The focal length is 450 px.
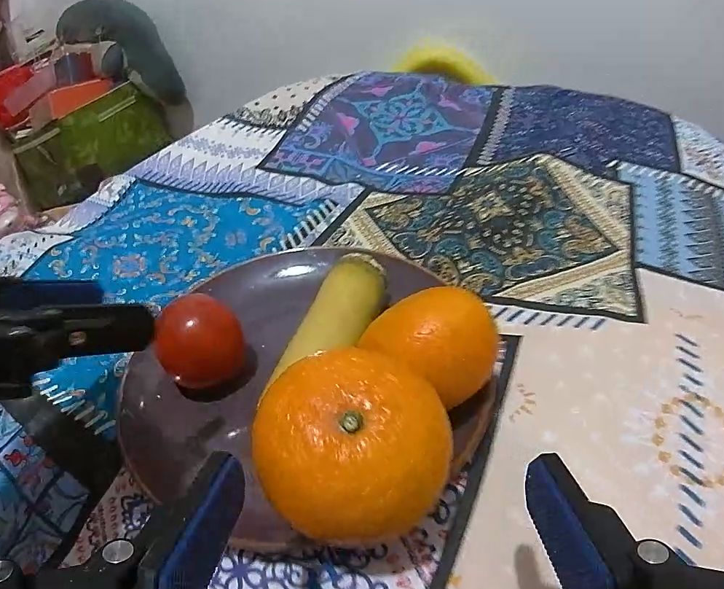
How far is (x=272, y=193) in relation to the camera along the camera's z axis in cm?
40.9

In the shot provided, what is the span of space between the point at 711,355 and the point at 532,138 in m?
0.286

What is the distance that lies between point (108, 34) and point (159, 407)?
1535 millimetres

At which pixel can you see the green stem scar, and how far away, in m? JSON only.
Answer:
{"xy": [351, 422], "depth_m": 0.125}

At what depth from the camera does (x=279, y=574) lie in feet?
0.504

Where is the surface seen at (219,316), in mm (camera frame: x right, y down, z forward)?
(-72, 10, 220)

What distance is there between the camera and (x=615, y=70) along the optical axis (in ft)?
3.163

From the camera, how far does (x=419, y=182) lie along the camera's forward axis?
40.5 cm

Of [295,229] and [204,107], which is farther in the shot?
[204,107]

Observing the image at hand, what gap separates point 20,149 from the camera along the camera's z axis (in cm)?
119.7

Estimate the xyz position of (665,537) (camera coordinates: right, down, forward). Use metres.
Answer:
(0.128, 0.099, 0.137)

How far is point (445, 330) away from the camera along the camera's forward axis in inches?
6.79

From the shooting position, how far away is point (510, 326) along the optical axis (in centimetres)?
24.9

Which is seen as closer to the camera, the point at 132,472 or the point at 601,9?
the point at 132,472

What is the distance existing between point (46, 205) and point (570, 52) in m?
1.756

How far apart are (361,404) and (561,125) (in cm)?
40.8

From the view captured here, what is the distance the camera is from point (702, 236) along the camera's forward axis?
11.59 inches

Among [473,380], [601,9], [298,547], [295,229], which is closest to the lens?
[298,547]
